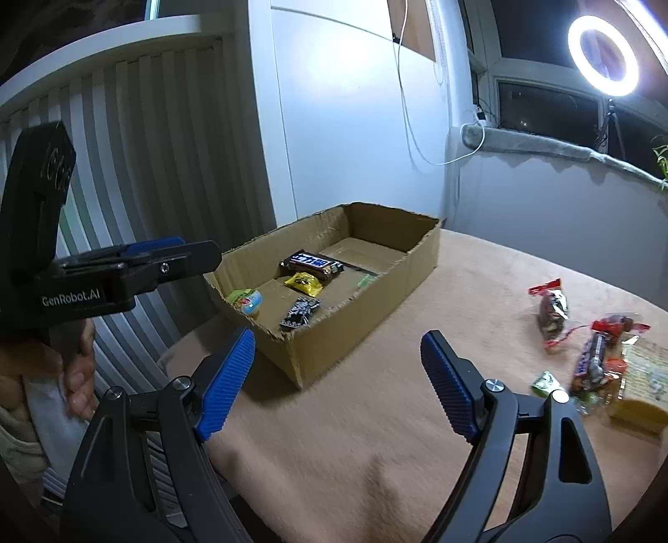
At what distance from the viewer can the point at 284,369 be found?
0.184 m

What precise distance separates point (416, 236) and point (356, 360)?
0.659ft

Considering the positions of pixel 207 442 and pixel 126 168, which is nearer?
pixel 207 442

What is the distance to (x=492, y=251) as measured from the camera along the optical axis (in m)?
0.349

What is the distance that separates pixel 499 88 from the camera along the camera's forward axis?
3.204 ft

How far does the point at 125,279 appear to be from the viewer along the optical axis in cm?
7.8

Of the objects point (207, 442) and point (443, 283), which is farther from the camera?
point (443, 283)

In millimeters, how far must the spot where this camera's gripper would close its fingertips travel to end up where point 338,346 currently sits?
79

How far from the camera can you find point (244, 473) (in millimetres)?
126

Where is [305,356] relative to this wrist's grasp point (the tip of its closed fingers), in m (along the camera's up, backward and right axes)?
(-0.029, -0.047, -0.022)

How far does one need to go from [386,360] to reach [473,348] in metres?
0.083

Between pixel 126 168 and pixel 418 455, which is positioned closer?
pixel 418 455

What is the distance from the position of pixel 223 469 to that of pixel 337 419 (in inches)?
3.71

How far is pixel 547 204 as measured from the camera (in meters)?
0.550

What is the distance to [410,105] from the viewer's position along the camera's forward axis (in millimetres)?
495

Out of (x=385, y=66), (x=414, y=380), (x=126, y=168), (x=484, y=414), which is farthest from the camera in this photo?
(x=385, y=66)

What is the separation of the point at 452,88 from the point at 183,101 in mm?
764

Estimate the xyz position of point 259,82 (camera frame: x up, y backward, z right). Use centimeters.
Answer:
(21.9, -24.5, -9.1)

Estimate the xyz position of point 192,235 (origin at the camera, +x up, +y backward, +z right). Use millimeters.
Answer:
(47, -378, -236)

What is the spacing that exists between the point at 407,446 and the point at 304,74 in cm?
43.0

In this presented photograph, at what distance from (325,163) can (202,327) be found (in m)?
0.290

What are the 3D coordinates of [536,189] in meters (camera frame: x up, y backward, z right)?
(0.219, -0.563, 0.589)

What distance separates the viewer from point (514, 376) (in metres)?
0.166

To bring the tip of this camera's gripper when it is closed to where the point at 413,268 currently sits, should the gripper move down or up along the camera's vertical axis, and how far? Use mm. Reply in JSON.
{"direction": "up", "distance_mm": 32}

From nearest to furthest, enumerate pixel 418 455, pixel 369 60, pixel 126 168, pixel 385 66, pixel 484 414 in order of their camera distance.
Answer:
pixel 484 414
pixel 418 455
pixel 126 168
pixel 369 60
pixel 385 66

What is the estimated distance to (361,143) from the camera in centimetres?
42.0

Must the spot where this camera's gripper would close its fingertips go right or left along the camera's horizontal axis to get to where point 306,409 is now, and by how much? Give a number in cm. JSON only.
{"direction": "left", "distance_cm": 2.3}
